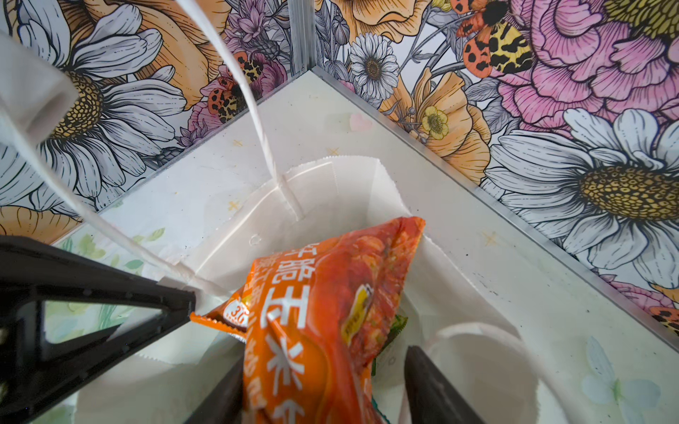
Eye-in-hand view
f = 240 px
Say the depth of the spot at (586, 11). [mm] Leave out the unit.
254
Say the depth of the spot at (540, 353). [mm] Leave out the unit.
358
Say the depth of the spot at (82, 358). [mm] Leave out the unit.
109
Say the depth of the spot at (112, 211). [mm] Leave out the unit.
423
